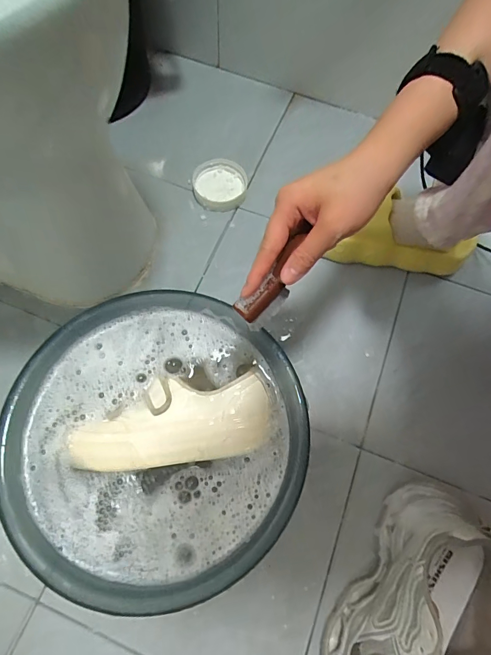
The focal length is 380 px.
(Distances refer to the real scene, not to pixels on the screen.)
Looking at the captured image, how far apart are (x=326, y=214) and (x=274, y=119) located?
55.0 cm

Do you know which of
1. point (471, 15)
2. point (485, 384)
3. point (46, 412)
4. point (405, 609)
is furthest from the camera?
point (485, 384)

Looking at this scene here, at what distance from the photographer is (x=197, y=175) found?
2.108 feet

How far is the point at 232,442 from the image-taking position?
402mm

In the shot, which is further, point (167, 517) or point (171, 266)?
point (171, 266)

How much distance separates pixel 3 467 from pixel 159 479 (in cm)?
15.7

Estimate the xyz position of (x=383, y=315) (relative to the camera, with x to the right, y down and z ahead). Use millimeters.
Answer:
(213, -18, 578)

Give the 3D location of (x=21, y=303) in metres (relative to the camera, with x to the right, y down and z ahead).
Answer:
(-0.332, -0.036, 0.557)

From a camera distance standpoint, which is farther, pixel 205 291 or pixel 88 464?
pixel 205 291

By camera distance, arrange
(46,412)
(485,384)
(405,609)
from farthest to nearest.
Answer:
(485,384), (46,412), (405,609)

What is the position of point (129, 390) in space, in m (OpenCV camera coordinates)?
(-0.131, 0.071, 0.424)

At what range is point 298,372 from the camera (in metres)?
0.539

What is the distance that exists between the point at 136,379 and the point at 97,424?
6.3 centimetres

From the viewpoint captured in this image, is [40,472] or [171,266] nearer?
[40,472]

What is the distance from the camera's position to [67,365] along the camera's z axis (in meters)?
0.430

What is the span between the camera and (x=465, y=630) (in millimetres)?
375

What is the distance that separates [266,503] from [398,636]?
0.552ft

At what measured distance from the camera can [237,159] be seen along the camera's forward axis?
0.767 m

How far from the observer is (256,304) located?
336mm

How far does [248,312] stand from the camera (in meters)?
0.337

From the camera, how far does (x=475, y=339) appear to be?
554 mm

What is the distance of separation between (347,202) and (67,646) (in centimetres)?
54.0

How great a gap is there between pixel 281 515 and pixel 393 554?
0.152m
